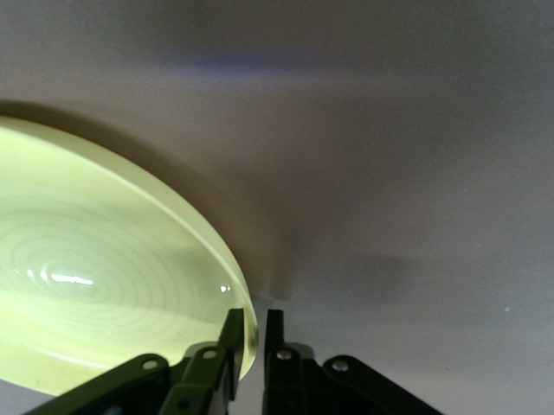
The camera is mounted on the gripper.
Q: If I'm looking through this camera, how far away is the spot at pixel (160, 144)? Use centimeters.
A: 11.4 cm
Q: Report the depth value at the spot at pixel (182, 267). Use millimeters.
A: 142 mm
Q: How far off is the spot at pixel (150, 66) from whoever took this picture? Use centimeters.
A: 9.8 cm
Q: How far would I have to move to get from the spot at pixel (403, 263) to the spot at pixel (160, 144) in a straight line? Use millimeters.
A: 104 mm
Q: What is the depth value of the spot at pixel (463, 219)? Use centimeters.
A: 12.0 cm
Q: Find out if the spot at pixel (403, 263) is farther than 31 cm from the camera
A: No
